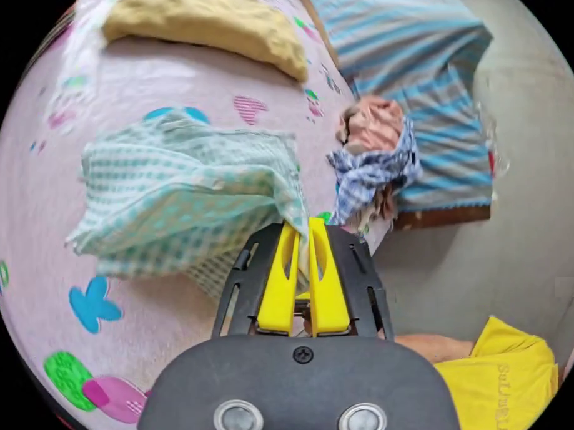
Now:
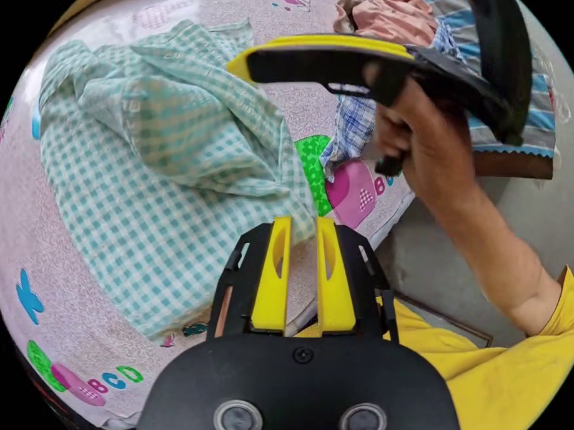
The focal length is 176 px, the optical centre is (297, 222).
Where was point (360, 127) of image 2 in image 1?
[347, 207]
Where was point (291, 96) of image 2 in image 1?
[314, 189]
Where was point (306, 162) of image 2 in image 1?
hidden
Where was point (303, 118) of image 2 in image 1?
[319, 202]
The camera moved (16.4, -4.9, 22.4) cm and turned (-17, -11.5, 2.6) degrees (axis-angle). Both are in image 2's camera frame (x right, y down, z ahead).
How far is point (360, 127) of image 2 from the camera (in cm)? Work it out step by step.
Match in image 1: (347, 207)
Lens distortion: too large to triangulate
Depth ~ 29.4 cm
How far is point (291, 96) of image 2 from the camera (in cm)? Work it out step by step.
Match in image 1: (314, 189)
Lens distortion: too large to triangulate
Depth ~ 26.1 cm
